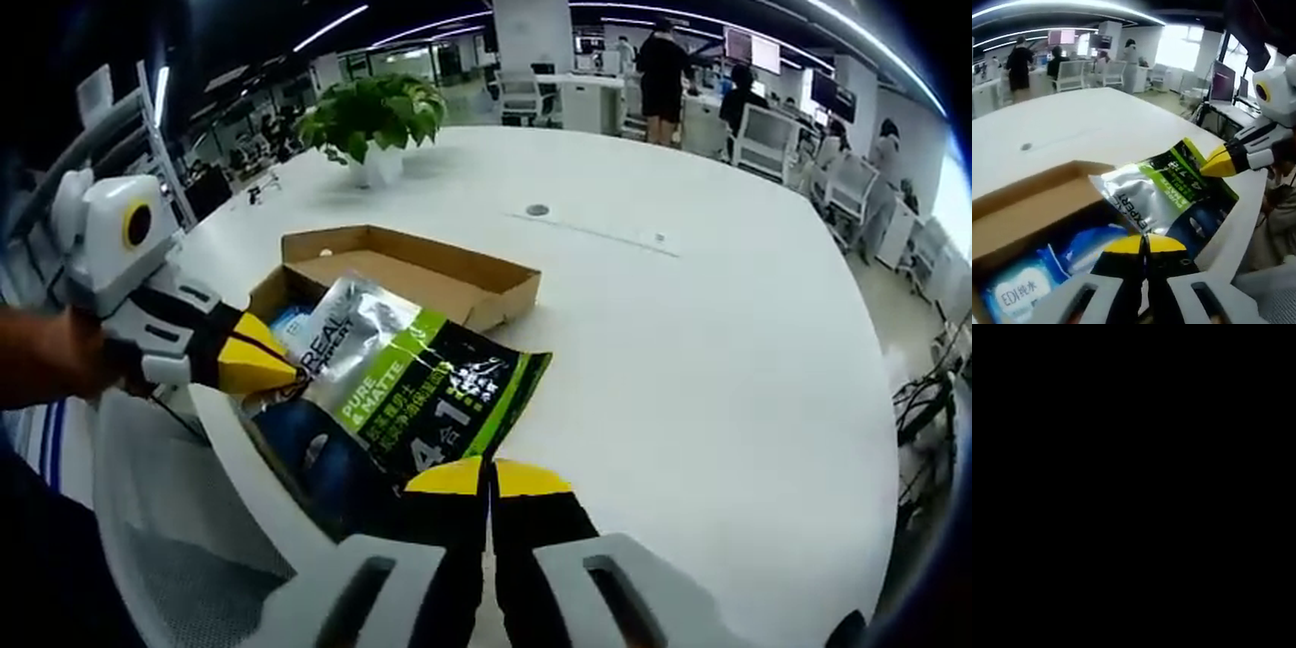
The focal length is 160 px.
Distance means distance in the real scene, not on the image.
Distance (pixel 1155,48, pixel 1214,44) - 78.8 inches
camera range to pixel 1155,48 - 171.7 inches
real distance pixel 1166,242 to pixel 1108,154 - 14.3 inches
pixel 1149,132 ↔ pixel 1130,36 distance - 248.2 inches
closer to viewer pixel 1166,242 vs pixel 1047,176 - pixel 1166,242
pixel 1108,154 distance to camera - 17.1 inches
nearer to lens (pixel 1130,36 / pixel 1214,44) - pixel 1214,44
